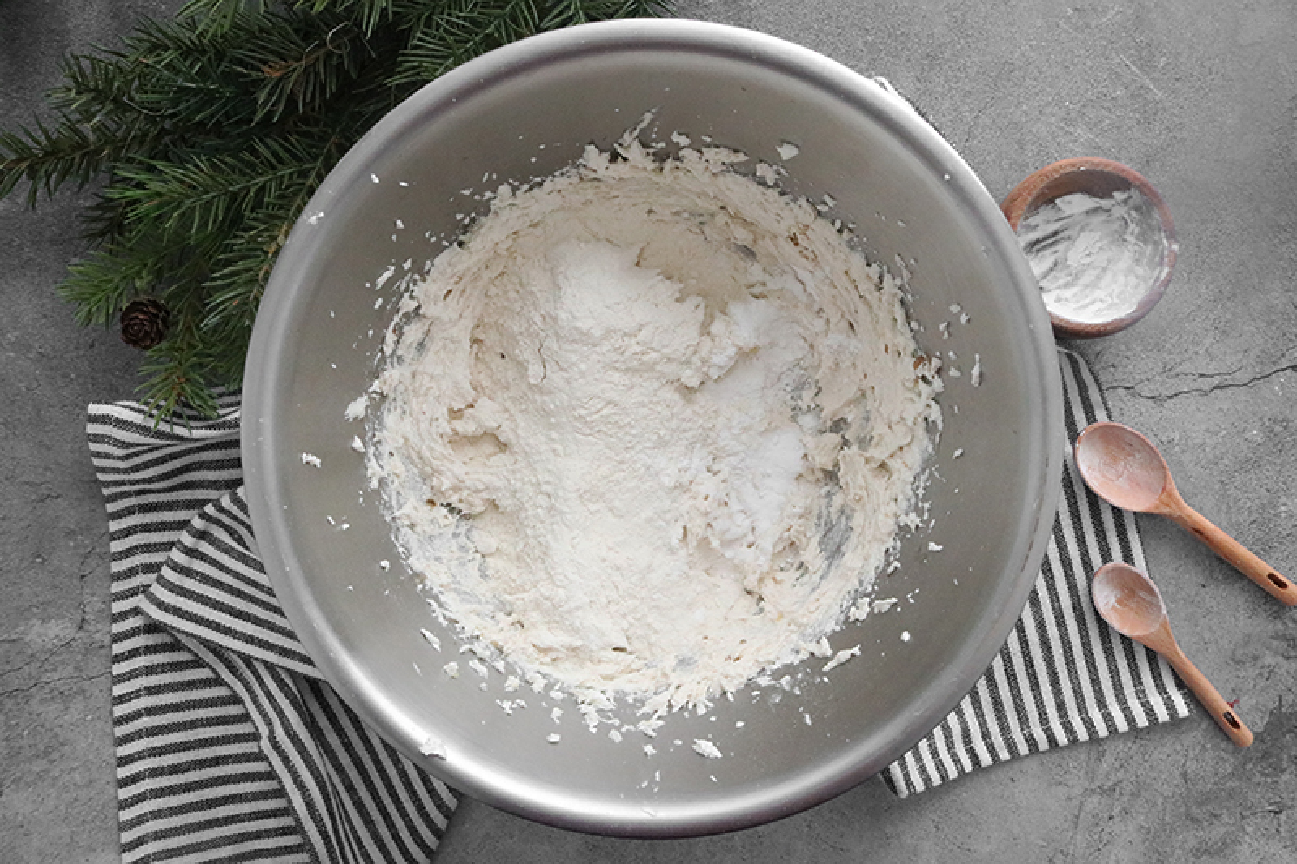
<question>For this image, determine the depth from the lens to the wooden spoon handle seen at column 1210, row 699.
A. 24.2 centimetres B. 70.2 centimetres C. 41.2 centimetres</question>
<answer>C</answer>
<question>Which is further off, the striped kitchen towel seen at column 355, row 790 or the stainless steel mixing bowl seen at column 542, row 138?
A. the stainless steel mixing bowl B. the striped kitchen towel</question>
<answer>B</answer>
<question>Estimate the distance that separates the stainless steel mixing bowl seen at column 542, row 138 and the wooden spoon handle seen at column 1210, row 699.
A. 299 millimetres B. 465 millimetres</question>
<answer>A</answer>
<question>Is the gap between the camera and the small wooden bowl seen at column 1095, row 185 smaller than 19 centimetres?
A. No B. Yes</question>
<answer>A</answer>
